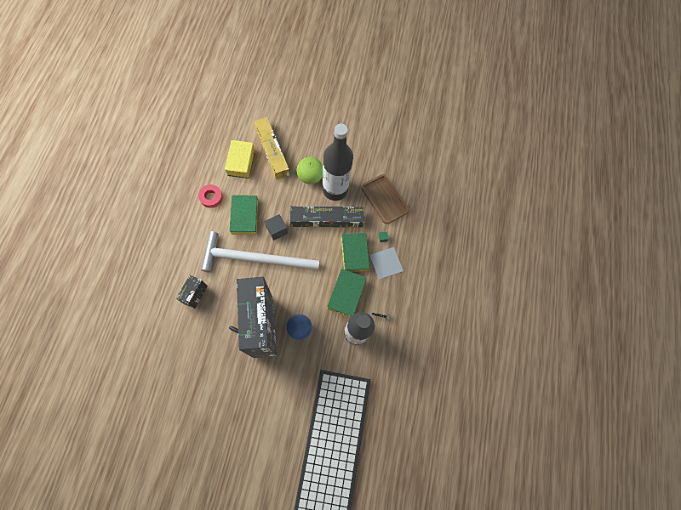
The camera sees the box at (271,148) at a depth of 125 centimeters.
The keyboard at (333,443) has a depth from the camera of 103 centimeters.
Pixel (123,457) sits 101 centimeters from the camera.
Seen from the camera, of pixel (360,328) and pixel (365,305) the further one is pixel (365,305).
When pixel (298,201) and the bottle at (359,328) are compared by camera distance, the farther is pixel (298,201).
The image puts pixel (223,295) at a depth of 114 centimeters.
